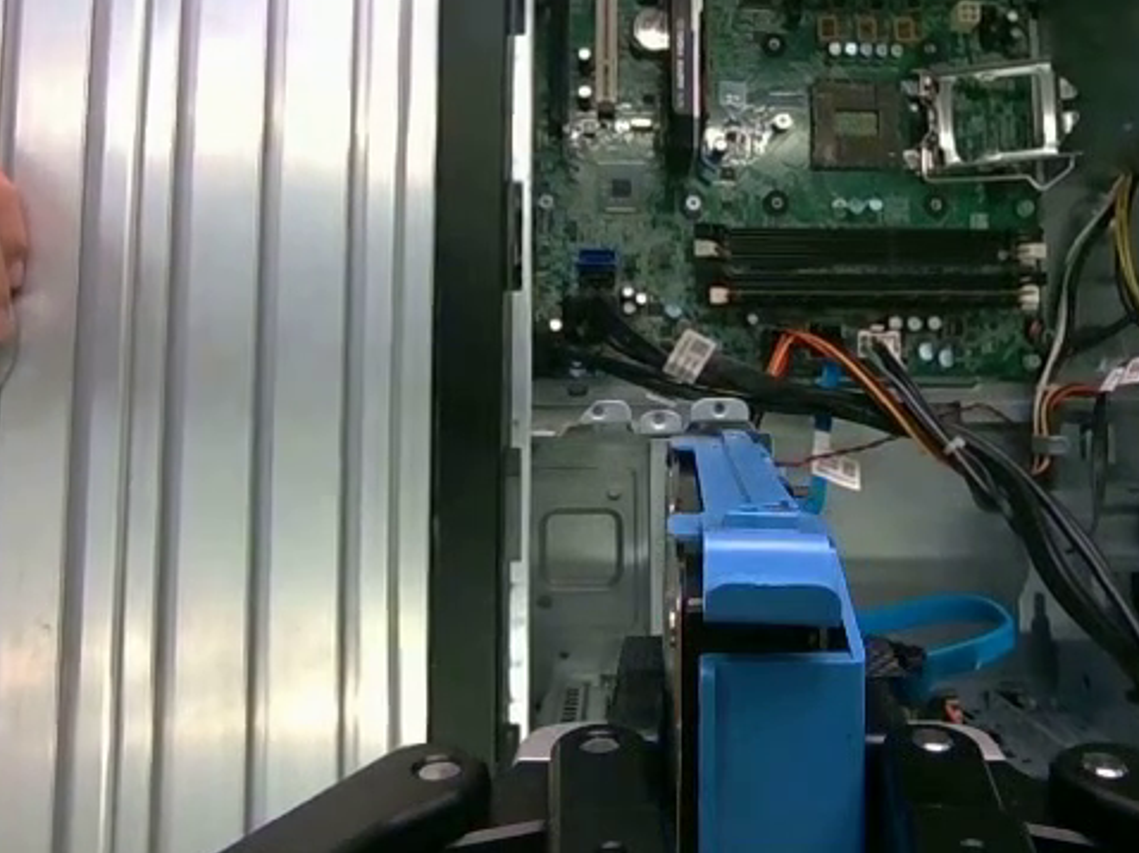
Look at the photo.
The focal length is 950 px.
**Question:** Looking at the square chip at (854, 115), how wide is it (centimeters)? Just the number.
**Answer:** 4.2

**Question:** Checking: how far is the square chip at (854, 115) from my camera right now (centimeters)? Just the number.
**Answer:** 44.2

